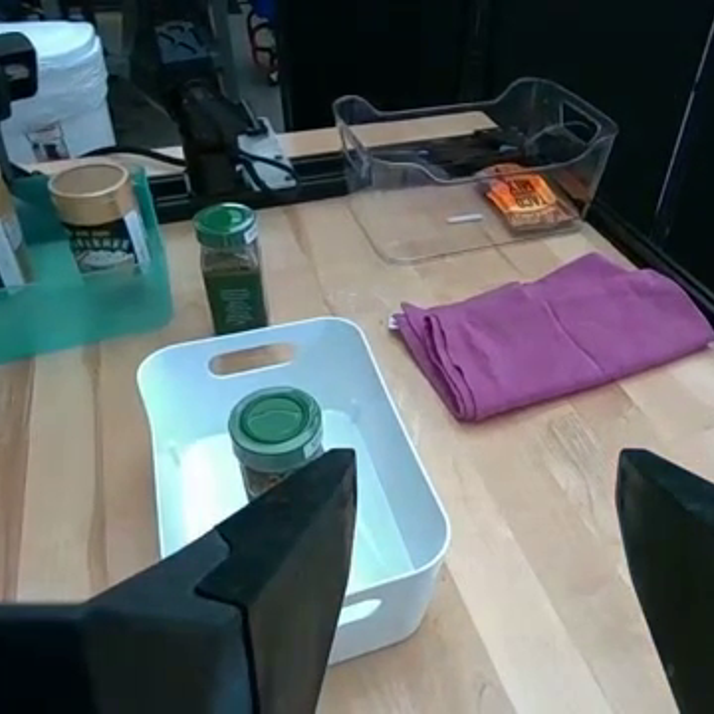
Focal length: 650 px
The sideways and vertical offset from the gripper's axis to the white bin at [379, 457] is 3.8 centimeters to the left and 14.3 centimeters down.
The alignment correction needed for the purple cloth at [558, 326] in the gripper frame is 10.0 centimeters to the right and 10.3 centimeters down.
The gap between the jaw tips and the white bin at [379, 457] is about 30.4 centimeters.
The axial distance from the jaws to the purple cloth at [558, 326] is 41.2 centimeters.
